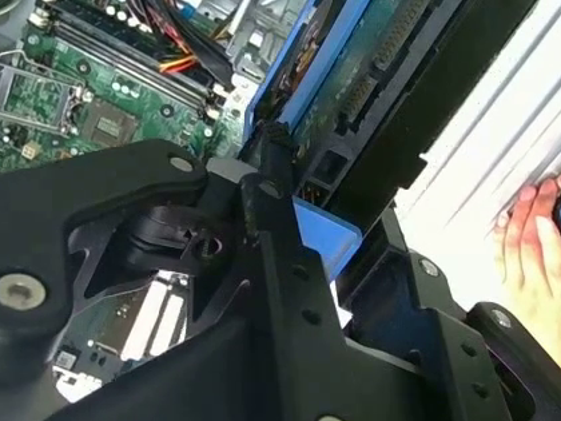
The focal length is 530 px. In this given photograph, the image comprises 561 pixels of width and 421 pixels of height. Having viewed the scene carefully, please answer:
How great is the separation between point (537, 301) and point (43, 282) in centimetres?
49.3

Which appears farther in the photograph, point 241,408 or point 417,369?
point 417,369

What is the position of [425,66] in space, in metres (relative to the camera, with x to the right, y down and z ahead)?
(0.030, -0.030, 0.109)

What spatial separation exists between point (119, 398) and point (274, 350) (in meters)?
0.020

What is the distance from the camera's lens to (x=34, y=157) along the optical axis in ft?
1.518

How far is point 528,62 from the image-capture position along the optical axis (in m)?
0.432

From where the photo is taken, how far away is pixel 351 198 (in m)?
0.126

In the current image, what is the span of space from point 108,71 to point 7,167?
5.45 inches

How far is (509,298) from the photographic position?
0.507 meters

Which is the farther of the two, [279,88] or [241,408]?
[279,88]

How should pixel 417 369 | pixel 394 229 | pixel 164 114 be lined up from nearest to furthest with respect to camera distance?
pixel 417 369 < pixel 394 229 < pixel 164 114

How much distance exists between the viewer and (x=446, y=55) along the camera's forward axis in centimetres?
10.7

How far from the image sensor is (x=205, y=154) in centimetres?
46.1

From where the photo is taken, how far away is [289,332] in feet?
0.247

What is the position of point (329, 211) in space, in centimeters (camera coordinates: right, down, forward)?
(1.2, 0.0, 12.8)

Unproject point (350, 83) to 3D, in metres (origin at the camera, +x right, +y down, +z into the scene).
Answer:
(0.016, -0.028, 0.117)

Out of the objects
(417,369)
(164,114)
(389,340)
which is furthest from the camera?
(164,114)

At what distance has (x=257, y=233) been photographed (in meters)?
0.099

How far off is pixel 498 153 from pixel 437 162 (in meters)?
0.054

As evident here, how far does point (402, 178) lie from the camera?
0.400 ft

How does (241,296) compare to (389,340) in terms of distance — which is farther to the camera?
(389,340)
